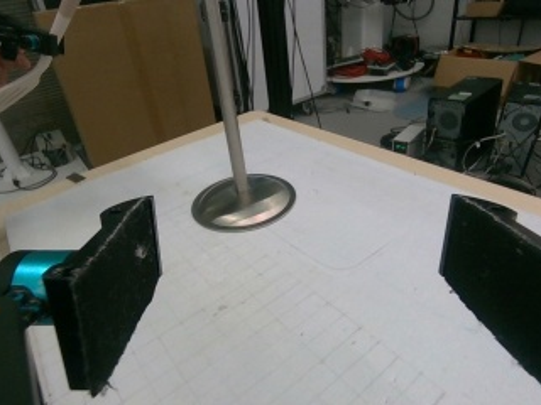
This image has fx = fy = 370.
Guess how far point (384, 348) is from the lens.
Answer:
0.30 meters
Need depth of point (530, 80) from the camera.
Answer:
2.29 meters
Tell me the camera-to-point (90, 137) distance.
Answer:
2.12 meters
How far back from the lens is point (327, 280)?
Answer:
0.38 meters
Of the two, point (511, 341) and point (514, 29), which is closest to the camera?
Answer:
point (511, 341)
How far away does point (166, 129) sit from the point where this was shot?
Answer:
2.31 meters
